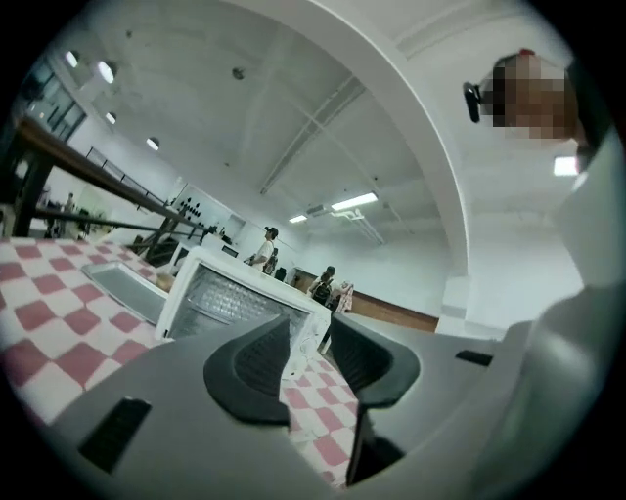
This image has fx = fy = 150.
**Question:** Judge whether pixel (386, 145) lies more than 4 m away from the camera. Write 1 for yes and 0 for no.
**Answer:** 0

